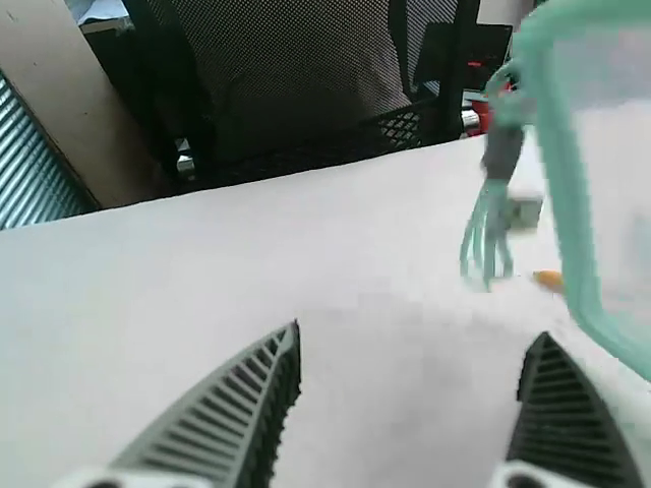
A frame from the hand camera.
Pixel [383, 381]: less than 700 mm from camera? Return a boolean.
true
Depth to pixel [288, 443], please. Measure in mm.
roughly 274 mm
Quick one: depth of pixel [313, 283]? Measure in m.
roughly 0.372 m
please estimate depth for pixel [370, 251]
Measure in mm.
roughly 388 mm
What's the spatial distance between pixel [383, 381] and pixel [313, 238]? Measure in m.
roughly 0.161 m
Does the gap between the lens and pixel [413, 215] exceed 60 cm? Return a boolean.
false
